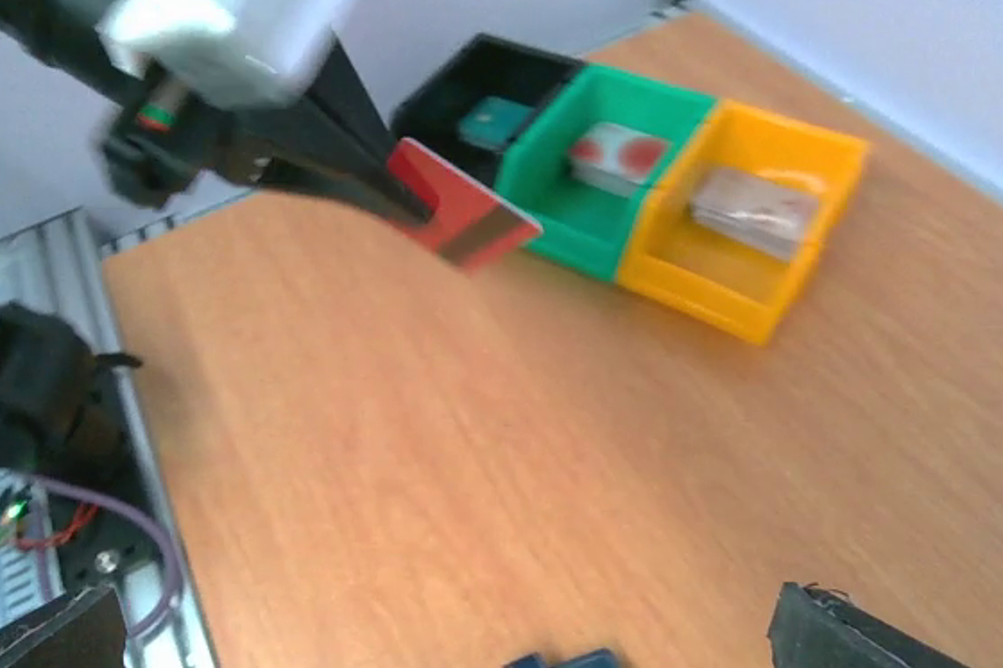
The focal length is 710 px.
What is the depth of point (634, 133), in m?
0.633
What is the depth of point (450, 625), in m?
0.442
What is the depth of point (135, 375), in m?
0.590
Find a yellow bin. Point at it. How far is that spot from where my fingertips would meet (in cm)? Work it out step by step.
Where the fingertips would meet: pixel (445, 625), depth ≈ 9.5 cm
Yellow bin: pixel (751, 140), depth ≈ 57.8 cm
Ahead = object depth − fingertip depth = 57.8 − 9.5 = 48.3 cm
Right of the fingertips ≈ 25.6 cm
Down from the fingertips ≈ -22.9 cm
Total distance = √(ahead² + right² + down²) = √(48.3² + 25.6² + (-22.9)²) = 59.3 cm
